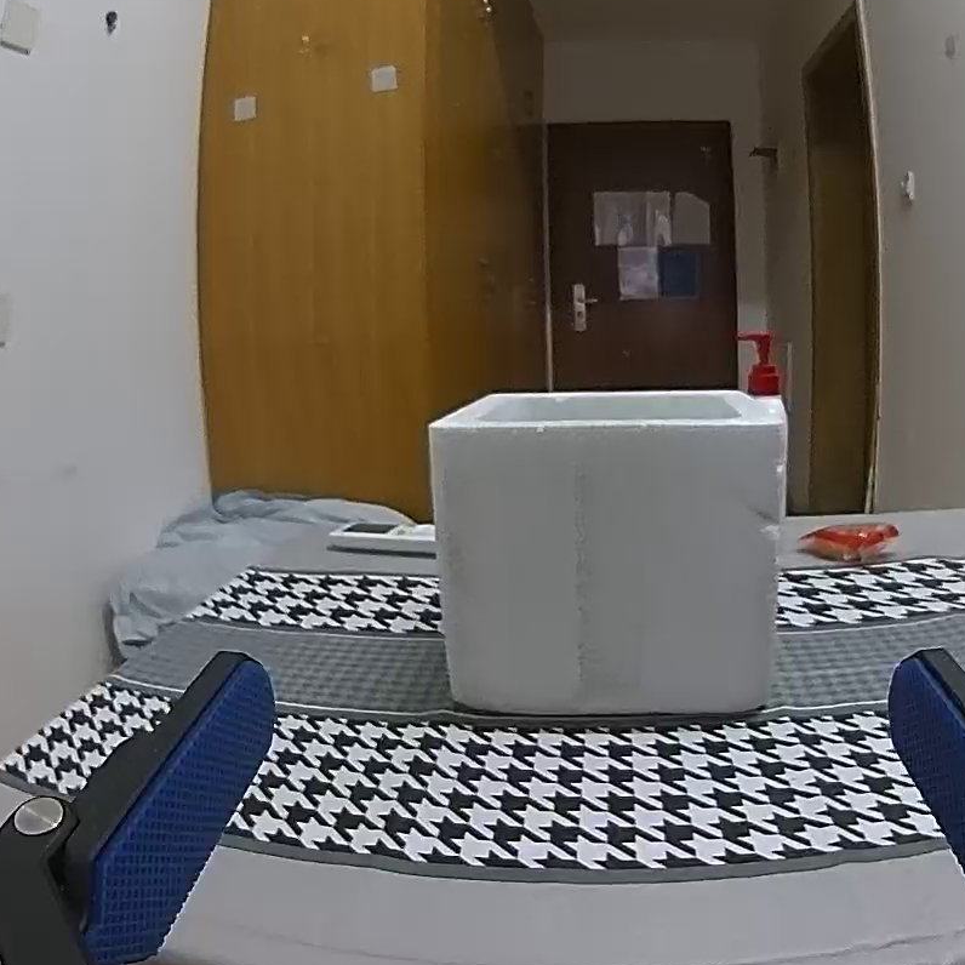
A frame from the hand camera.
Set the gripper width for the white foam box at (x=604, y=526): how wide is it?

17.3 centimeters

